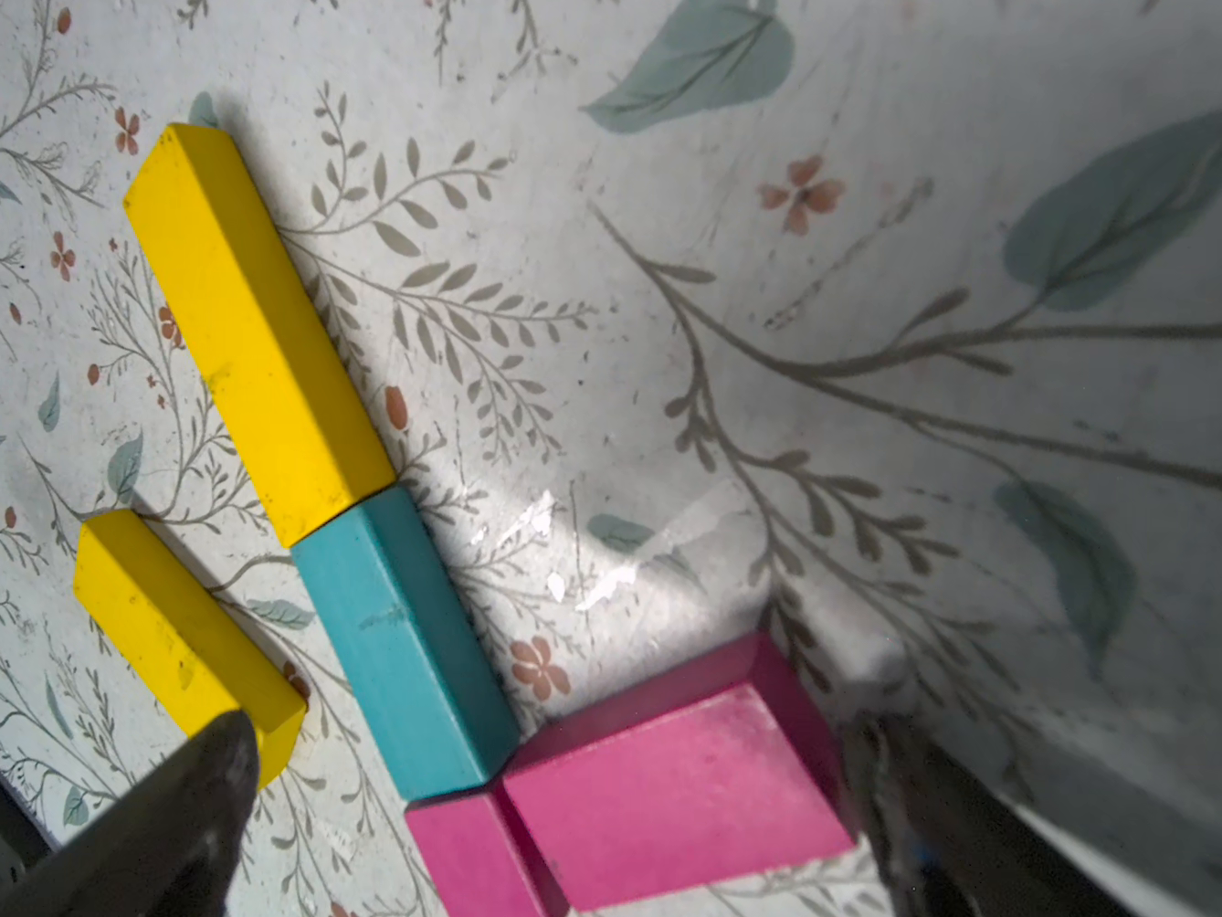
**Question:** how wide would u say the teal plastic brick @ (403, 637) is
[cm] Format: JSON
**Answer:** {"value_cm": 3.1}

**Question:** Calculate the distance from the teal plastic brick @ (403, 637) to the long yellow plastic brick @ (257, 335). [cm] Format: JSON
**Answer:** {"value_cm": 6.9}

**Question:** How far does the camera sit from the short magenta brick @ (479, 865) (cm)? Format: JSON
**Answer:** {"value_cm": 13.1}

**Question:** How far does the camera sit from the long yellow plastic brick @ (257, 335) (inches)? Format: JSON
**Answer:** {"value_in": 5.3}

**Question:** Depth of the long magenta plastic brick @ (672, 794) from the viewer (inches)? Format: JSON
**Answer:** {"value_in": 4.2}

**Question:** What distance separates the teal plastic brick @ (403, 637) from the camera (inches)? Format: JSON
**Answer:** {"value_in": 5.1}

